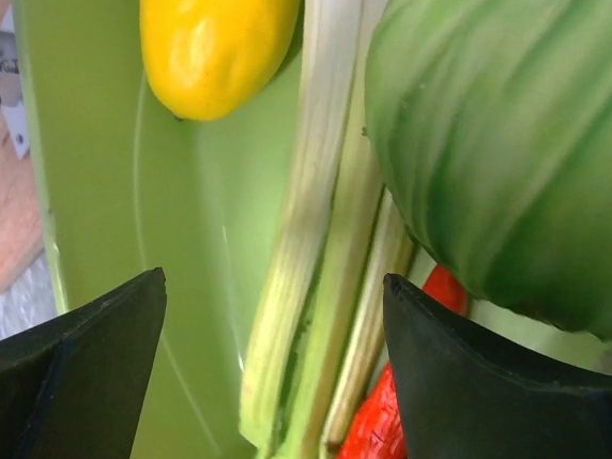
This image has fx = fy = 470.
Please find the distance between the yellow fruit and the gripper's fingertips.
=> 9.3 cm
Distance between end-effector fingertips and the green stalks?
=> 3.1 cm
